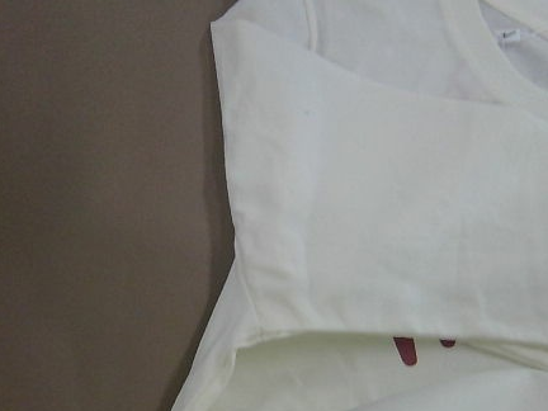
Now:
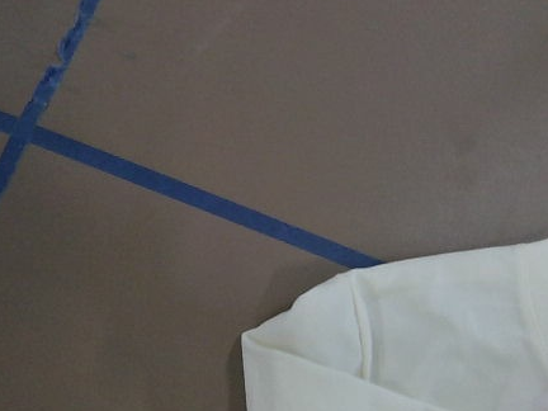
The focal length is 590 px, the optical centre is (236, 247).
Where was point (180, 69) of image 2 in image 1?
out of view
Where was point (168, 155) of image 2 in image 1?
out of view
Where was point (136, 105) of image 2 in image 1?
out of view
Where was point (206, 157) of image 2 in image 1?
out of view
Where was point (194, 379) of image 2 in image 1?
[172, 60]
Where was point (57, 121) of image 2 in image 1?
out of view
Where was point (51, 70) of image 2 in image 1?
out of view
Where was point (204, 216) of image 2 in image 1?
out of view
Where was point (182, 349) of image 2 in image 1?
[160, 36]
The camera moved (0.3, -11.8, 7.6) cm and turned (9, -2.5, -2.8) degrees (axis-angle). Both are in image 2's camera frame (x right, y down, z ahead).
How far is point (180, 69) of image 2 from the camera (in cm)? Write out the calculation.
Match in image 1: out of view, so can't triangulate
Depth by eye ≈ 31.8 cm
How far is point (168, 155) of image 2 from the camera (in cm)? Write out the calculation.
Match in image 1: out of view, so can't triangulate
Depth by eye ≈ 30.6 cm
